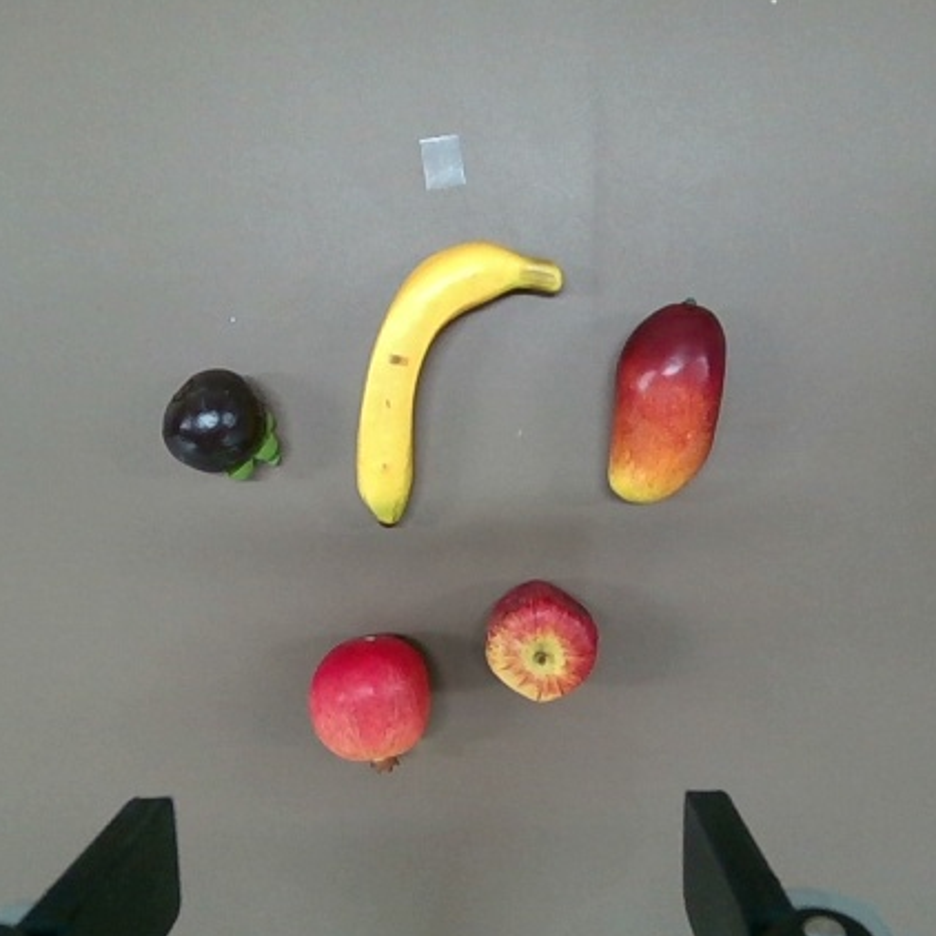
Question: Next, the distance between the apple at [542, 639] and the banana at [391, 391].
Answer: 17.3 centimeters.

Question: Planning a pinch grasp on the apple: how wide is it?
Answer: 7.0 centimeters.

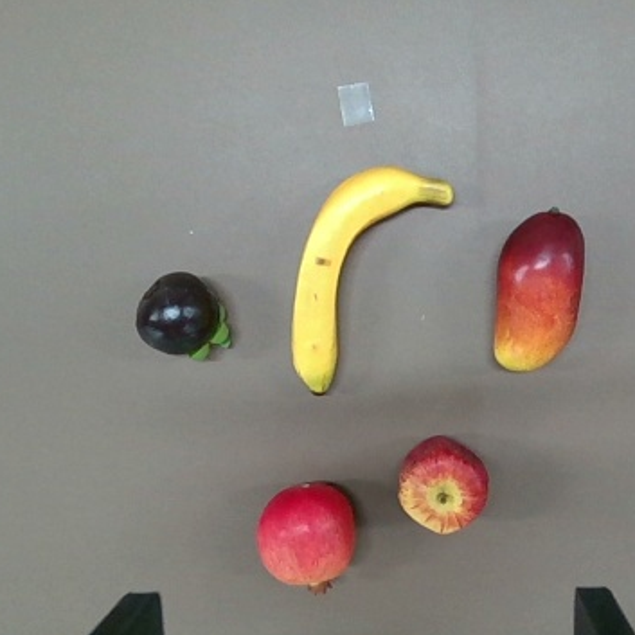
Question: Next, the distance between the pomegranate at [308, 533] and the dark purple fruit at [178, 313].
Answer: 18.9 centimeters.

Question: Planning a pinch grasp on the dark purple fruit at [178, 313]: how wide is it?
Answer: 5.9 centimeters.

